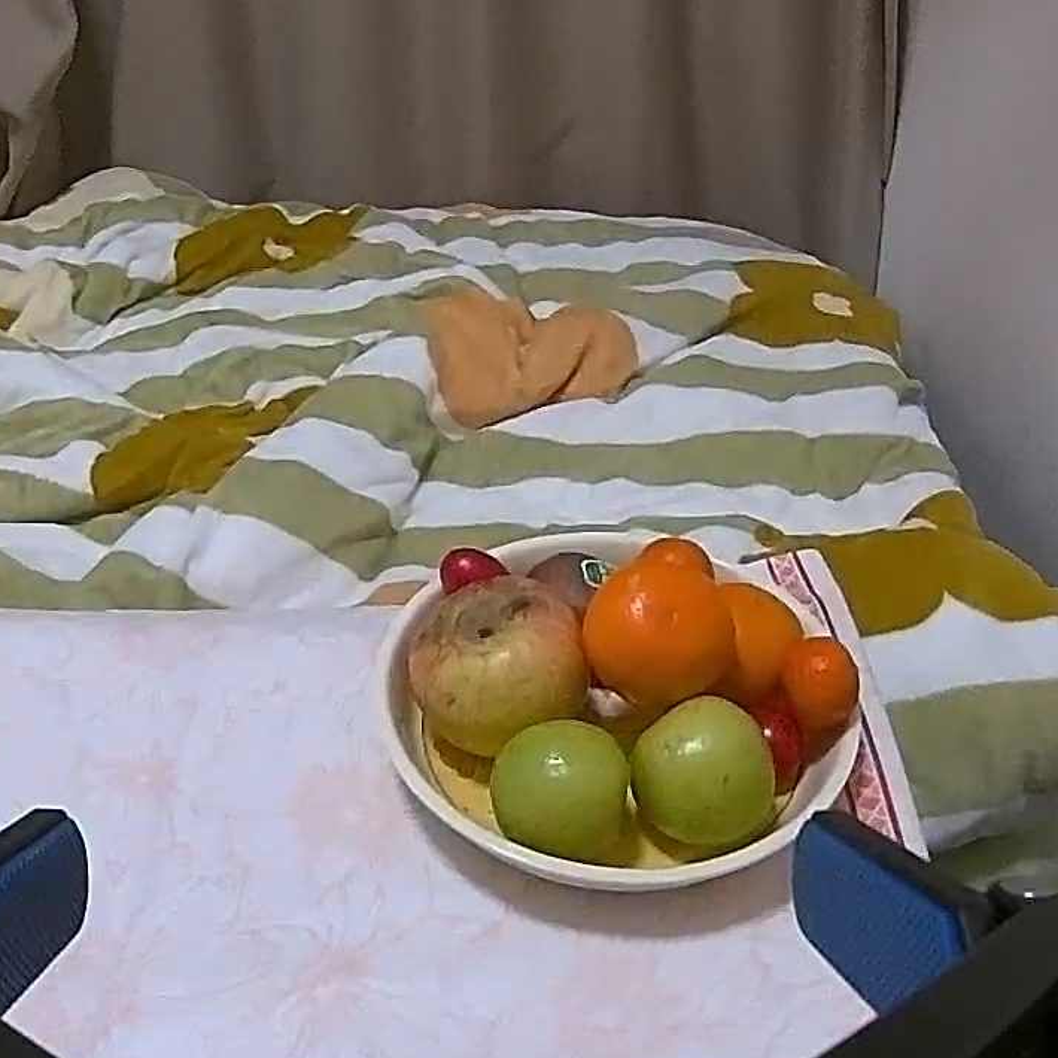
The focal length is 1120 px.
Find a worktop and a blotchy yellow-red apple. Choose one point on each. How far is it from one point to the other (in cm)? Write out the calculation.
Worktop: pixel (268, 835), depth ≈ 42.6 cm
Blotchy yellow-red apple: pixel (502, 660), depth ≈ 41.4 cm
Offset across the image ≈ 11.5 cm
Depth offset = 42.6 - 41.4 = 1.2 cm
Total distance = √(offset across the image² + depth offset²) = √(11.5² + 1.2²) = 11.6 cm
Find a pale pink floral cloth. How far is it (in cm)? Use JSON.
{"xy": [178, 774], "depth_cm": 45.3}
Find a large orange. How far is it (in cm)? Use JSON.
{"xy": [660, 631], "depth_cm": 40.6}
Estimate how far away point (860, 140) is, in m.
1.34
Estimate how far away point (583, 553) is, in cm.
49.5
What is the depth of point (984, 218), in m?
1.10
